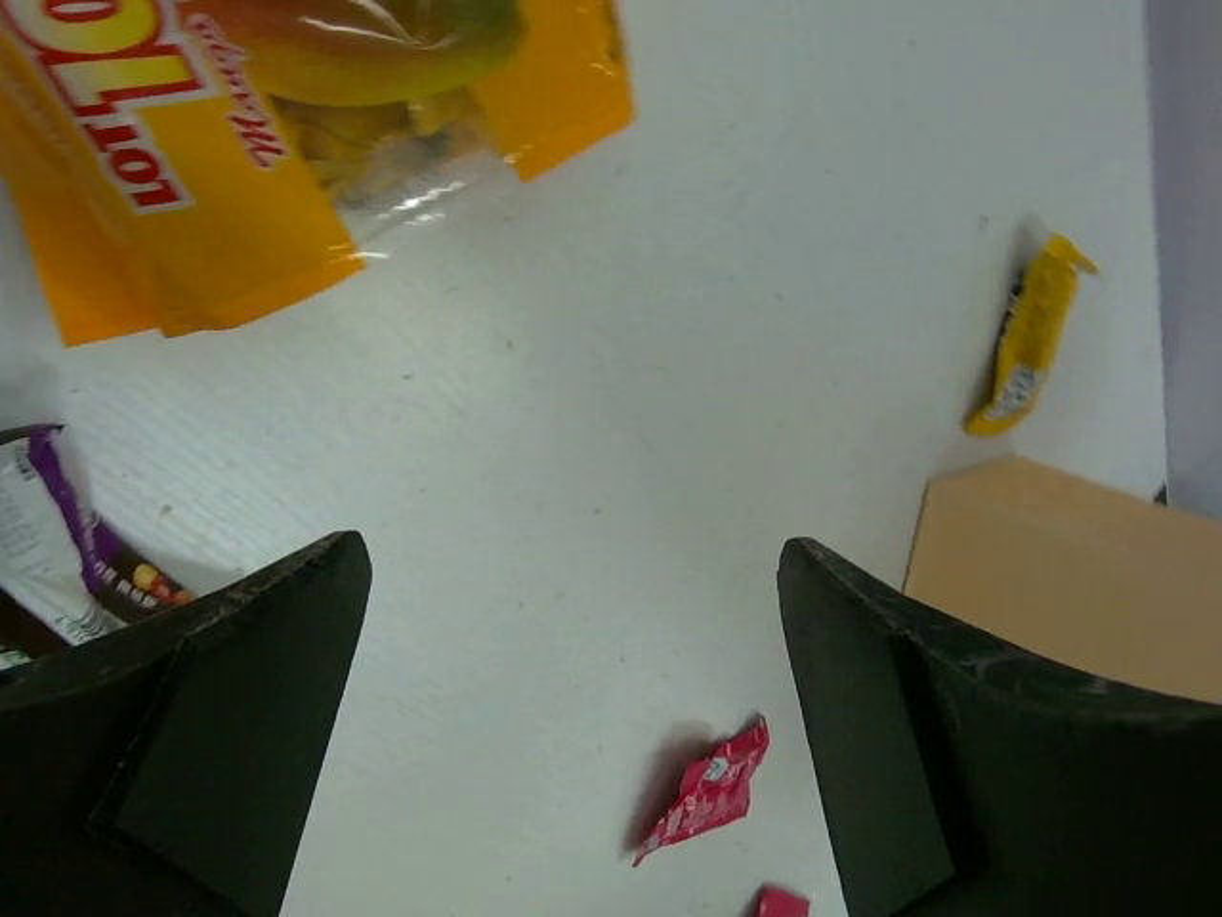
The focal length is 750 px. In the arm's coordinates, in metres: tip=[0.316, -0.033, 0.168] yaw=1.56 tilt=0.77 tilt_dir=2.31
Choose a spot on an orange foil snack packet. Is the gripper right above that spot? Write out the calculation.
Orange foil snack packet: pixel (201, 151)
Where the gripper would land: (334, 379)
Offset right in the picture ≈ -0.041 m
Offset up in the picture ≈ 0.074 m
Picture right, in the arm's axes = (cos(yaw), sin(yaw)) = (cos(1.56), sin(1.56)) = (0.011, 1.000)
Picture up, in the arm's axes = (-sin(yaw), cos(yaw)) = (-1.000, 0.011)
Move = offset right * picture right + offset up * picture up = -0.041 * (0.011, 1.000) + 0.074 * (-1.000, 0.011) = (-0.074, -0.040) m
New position = tip + move = (0.316, -0.033) + (-0.074, -0.040) = (0.242, -0.073) m
Length of the move = sqrt((-0.074)^2 + (-0.040)^2) = 0.084 m
Lined up (within 0.02 m)? 0.084 >= 0.02, so no
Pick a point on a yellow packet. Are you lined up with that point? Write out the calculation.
Yellow packet: pixel (1033, 329)
Where the gripper would land: (334, 379)
Offset right in the picture ≈ 0.419 m
Offset up in the picture ≈ -0.026 m (measured parallel to the ground, though from here the point appears above the landing spot)
Picture right, in the arm's axes = (cos(yaw), sin(yaw)) = (cos(1.56), sin(1.56)) = (0.011, 1.000)
Picture up, in the arm's axes = (-sin(yaw), cos(yaw)) = (-1.000, 0.011)
Move = offset right * picture right + offset up * picture up = 0.419 * (0.011, 1.000) + (-0.026) * (-1.000, 0.011) = (0.031, 0.419) m
New position = tip + move = (0.316, -0.033) + (0.031, 0.419) = (0.347, 0.386) m
Length of the move = sqrt(0.031^2 + 0.419^2) = 0.420 m
Lined up (within 0.02 m)? 0.420 >= 0.02, so no
